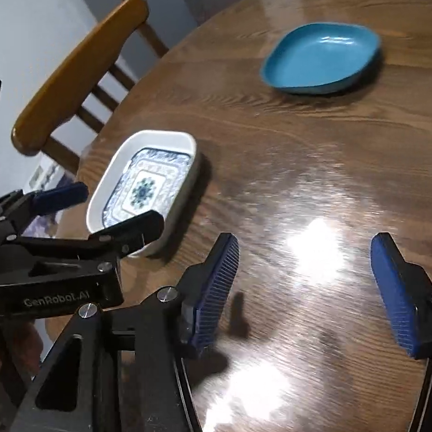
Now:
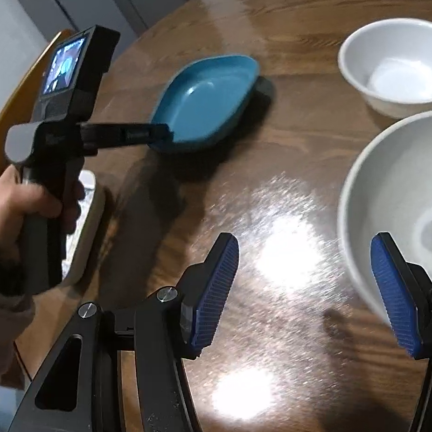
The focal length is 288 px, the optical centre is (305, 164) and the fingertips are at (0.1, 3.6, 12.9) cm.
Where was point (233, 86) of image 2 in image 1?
[353, 49]
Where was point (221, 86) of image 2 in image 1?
[339, 48]
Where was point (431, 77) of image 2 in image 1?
out of view
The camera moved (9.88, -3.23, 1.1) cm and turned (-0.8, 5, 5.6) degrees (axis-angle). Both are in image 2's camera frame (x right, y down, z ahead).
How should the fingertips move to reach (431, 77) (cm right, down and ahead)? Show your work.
Match in image 1: out of view, so can't triangulate
Depth ≈ 25.6 cm
Right of the camera ≈ 12.4 cm
Down from the camera ≈ -8.5 cm
From the fingertips = (right, down, depth) − fingertips = (12.4, -8.5, 25.6) − (0.1, 3.6, 12.9) = (12.3, -12.1, 12.7) cm
Would the fingertips close on that exact spot? no
